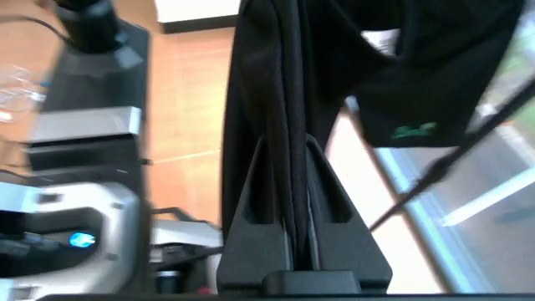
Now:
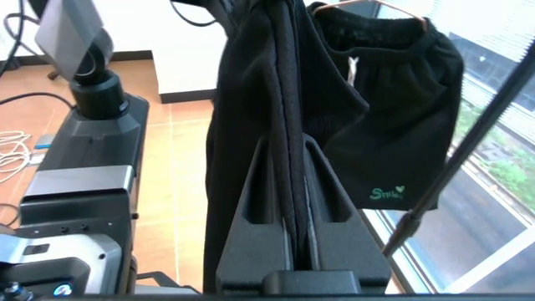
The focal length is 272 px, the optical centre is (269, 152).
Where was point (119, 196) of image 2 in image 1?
[128, 142]
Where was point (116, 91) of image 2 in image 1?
[110, 19]
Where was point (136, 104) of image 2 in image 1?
[136, 35]
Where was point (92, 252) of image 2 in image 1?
[107, 202]
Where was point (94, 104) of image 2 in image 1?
[87, 36]
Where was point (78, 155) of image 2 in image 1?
[78, 96]
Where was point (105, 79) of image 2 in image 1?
[96, 5]
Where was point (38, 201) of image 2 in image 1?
[45, 148]
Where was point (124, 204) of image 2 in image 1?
[133, 150]
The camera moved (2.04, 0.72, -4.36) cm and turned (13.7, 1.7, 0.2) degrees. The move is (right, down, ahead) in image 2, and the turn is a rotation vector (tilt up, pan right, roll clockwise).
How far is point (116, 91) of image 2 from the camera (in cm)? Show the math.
Match in image 1: (110, 19)
Lens distortion: small
With the camera's turn undone = (110, 19) rotated by (-13.7, -1.7, -0.2) degrees = (112, 91)
Disparity in x = 112 − 116 = -4 px, too small to triangulate
Depth ≈ 46.8 cm
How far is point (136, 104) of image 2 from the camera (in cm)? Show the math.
Match in image 1: (136, 35)
Lens distortion: small
With the camera's turn undone = (136, 35) rotated by (-13.7, -1.7, -0.2) degrees = (135, 105)
Disparity in x = 135 − 136 = -1 px, too small to triangulate
Depth ≈ 51.3 cm
